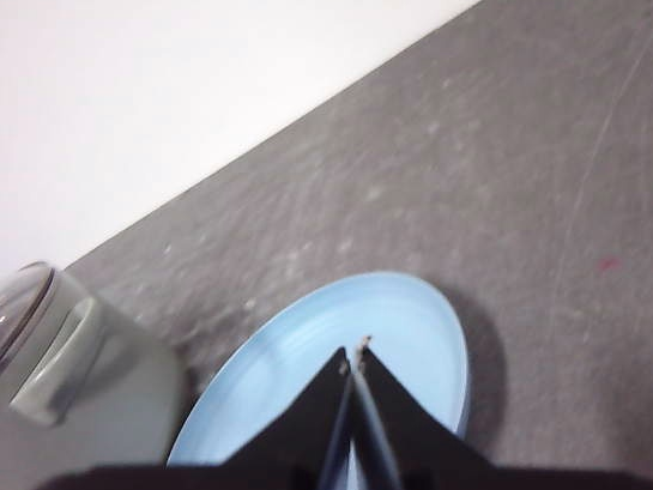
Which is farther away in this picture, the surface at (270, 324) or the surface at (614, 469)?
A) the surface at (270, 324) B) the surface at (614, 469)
A
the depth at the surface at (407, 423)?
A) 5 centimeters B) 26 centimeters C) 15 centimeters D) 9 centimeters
D
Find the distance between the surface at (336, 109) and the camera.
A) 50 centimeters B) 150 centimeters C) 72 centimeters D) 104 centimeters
C
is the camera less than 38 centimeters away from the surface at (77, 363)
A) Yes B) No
A
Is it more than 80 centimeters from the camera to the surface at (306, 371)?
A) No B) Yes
A
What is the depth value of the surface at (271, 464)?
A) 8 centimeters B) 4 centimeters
A
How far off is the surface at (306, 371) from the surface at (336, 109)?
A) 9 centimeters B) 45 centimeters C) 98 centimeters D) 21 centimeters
B
